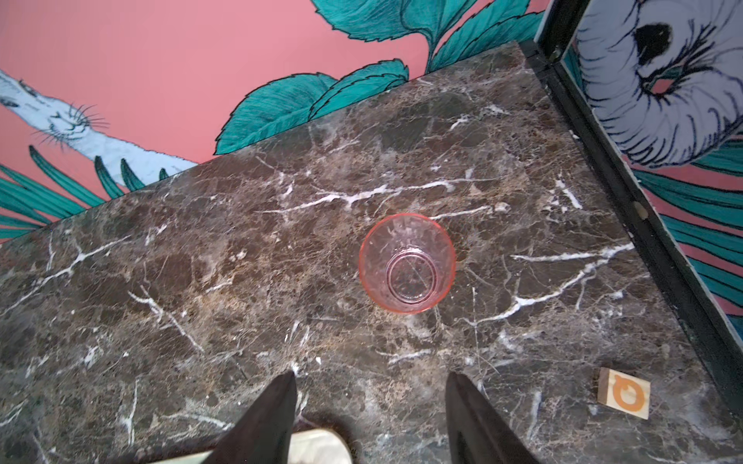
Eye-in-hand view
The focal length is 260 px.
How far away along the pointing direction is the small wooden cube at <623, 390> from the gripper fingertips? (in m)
0.088 metres
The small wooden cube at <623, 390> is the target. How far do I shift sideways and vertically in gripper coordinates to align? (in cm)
right by 22.3 centimetres, then down by 12.5 centimetres
